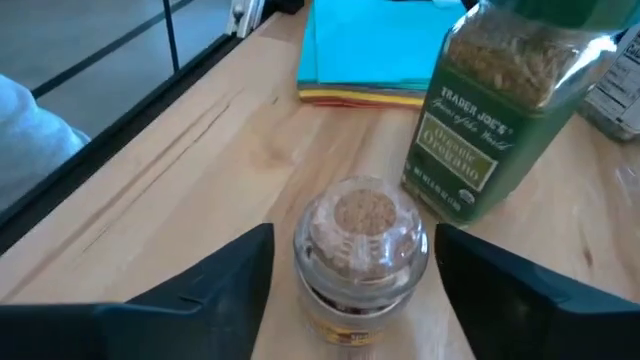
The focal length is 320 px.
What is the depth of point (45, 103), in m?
1.252
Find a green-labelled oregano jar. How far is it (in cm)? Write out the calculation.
Position in the image: (480, 131)
Opposite edges: (446, 33), (562, 127)
Size in the image = √((562 − 446)² + (127 − 33)²) = 149 px
Physical size ≈ 5.4 cm
Depth = focal length × physical size ÷ size in the image = 320 × 5.4 ÷ 149 = 11.6 cm
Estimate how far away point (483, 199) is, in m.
0.132
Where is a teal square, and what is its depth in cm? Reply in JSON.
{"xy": [385, 45], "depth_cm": 22.9}
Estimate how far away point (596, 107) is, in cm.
19.9
